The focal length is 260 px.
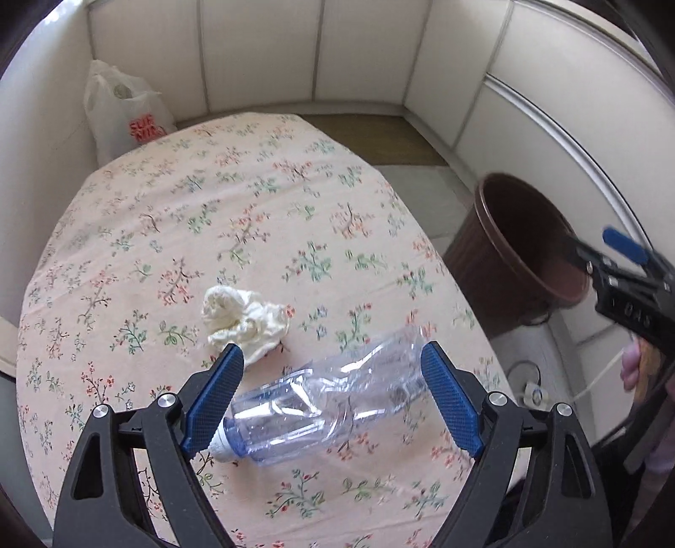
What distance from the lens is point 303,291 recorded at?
0.246 m

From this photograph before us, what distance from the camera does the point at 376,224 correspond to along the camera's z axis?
29.9 cm

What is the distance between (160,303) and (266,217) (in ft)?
0.497

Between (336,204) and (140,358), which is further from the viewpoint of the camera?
(336,204)

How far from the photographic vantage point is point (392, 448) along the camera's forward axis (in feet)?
0.593

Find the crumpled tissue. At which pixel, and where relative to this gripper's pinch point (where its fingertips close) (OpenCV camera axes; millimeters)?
[241,325], offset (-72, 2, 65)

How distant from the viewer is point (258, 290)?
24.1 cm

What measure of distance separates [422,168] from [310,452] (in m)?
0.886

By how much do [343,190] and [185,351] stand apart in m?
0.262

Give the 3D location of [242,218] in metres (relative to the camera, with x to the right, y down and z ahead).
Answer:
(-0.104, -0.070, 0.282)

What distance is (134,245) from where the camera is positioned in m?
0.249

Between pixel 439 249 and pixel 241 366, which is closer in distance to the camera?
pixel 241 366

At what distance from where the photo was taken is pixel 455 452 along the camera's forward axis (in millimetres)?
179

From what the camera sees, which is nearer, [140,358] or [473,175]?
[140,358]

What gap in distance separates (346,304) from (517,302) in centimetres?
25.0

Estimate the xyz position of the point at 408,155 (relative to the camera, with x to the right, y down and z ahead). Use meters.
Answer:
(0.274, -0.449, 0.842)

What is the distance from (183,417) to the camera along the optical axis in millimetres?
62

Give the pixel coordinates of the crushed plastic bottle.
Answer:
(325,404)

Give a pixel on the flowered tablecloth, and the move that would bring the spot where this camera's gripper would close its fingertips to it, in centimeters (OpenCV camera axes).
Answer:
(211, 202), offset (-15.0, -12.9, 15.8)

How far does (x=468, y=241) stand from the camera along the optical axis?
355mm
